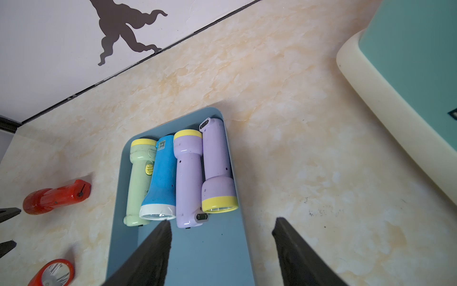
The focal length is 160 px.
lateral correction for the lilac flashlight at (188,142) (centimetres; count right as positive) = -5
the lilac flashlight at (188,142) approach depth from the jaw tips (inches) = 6
